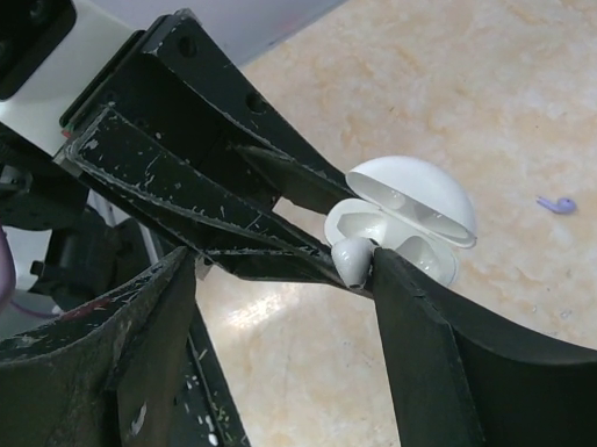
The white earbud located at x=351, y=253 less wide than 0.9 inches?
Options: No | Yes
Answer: Yes
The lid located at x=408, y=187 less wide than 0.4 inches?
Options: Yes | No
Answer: No
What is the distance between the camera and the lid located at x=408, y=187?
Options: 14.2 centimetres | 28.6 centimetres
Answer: 14.2 centimetres
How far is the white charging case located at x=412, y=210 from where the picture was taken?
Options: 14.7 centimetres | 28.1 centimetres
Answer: 14.7 centimetres
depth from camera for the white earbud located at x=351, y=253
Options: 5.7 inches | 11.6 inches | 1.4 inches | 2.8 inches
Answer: 5.7 inches
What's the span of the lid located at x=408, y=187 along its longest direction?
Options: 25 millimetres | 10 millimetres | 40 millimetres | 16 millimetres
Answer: 40 millimetres
